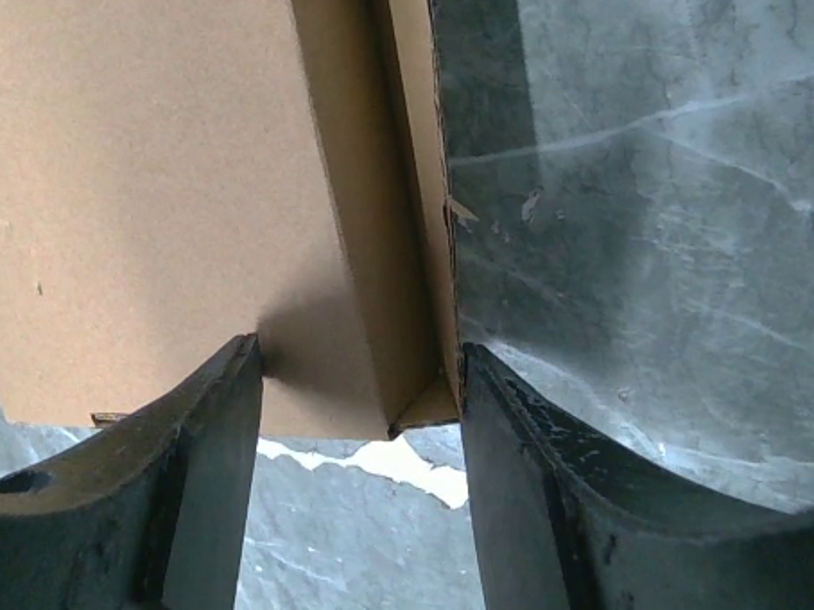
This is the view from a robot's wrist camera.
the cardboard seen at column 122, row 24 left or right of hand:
Left
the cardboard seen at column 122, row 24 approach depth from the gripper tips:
47 mm
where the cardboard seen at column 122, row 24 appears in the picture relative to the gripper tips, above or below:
Above
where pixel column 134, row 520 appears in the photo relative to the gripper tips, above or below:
Below
